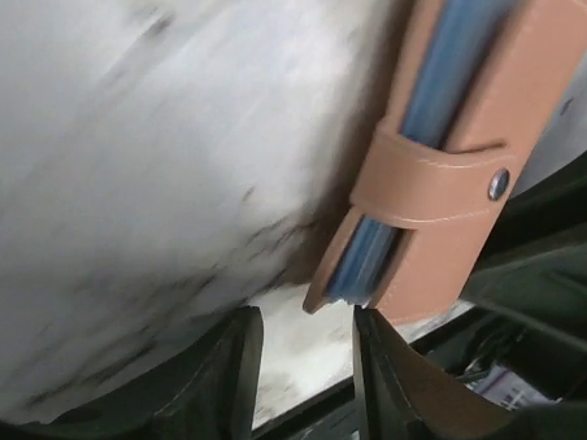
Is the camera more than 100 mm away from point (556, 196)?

yes

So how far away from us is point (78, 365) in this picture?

117 mm

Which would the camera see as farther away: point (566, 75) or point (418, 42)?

point (566, 75)

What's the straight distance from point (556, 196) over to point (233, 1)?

169 mm

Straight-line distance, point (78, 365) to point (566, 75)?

148 mm

